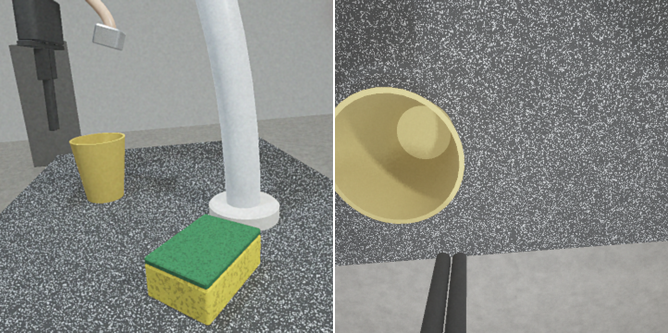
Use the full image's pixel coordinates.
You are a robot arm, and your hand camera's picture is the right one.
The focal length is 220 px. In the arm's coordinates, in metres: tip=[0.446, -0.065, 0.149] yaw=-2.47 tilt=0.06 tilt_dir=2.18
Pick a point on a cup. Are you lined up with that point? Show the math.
Cup: pixel (392, 155)
Going straight down, the gripper lands at: (460, 179)
Gap right in the image: about -0.061 m
Gap up in the image: about 0.036 m
Image right, in the arm's axes = (cos(yaw), sin(yaw)) = (cos(-2.47), sin(-2.47)) = (-0.783, -0.622)
Image up, in the arm's axes = (-sin(yaw), cos(yaw)) = (0.622, -0.783)
Move = gap right * image right + gap up * image up = -0.061 * (-0.783, -0.622) + 0.036 * (0.622, -0.783) = (0.070, 0.010) m
Goal = tip + move = (0.446, -0.065) + (0.070, 0.010) = (0.516, -0.055) m
Length of the move = sqrt(0.070^2 + 0.010^2) = 0.071 m
Lined up (within 0.02 m)? 0.071 >= 0.02, so no
